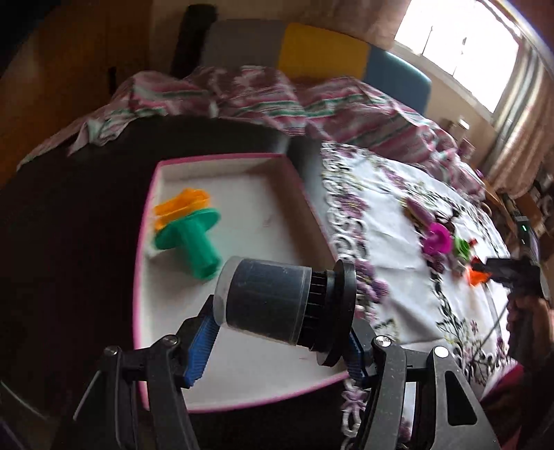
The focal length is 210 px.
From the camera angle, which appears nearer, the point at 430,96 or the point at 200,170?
the point at 200,170

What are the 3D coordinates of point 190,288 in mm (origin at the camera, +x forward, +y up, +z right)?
(196, -46, -84)

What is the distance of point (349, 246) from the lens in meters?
0.269

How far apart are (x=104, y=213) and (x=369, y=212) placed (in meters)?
0.416

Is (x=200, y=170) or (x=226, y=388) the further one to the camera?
(x=200, y=170)

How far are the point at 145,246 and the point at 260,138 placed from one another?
33.3 cm

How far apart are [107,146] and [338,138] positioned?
2.148 feet

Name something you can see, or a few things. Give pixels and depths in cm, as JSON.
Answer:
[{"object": "green flanged peg", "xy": [194, 242], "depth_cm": 18.7}, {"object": "pink-rimmed tray", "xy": [242, 162], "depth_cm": 30.2}, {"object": "black ribbed cap", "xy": [277, 305], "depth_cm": 9.1}]

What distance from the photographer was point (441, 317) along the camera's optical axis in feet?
0.747

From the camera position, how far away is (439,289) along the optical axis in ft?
0.851

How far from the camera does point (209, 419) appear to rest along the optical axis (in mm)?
131

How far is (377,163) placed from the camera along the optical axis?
17.25 inches

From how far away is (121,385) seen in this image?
0.048m

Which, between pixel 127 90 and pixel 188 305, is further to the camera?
pixel 127 90

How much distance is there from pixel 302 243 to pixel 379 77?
3.190 feet

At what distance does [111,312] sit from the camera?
0.166 m

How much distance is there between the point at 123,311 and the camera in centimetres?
17.0

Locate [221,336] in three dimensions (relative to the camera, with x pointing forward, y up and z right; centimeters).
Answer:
(17.5, -8.6, -4.9)
